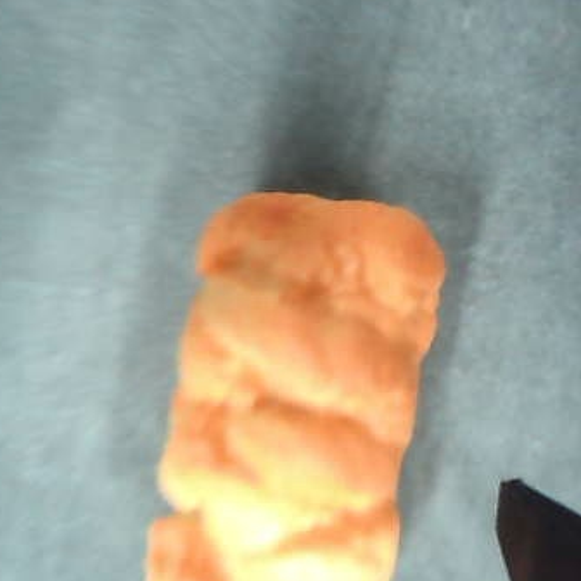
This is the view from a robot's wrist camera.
To grasp the bread at column 289, row 429, the jaws have to slide right.
The distance between the lens and the bread at column 289, row 429 is 16.4cm.
